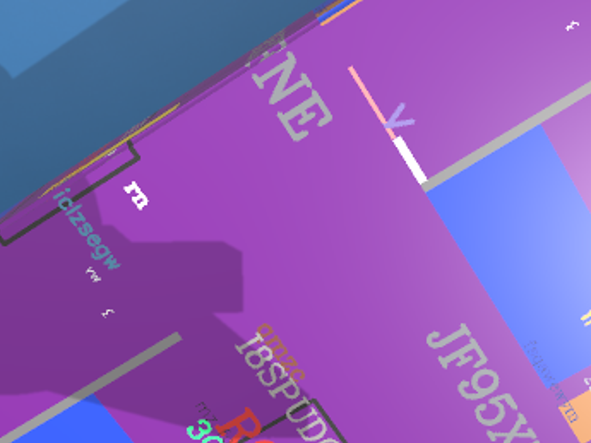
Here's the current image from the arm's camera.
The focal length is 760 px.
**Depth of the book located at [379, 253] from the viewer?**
About 14.8cm.

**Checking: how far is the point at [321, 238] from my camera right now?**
14.7cm.

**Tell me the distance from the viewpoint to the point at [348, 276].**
It's 14.9cm away.

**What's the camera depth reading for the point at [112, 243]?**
Estimated at 14.7cm.

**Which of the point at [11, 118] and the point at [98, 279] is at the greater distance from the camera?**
The point at [11, 118] is more distant.

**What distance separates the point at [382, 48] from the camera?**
About 13.5cm from the camera.

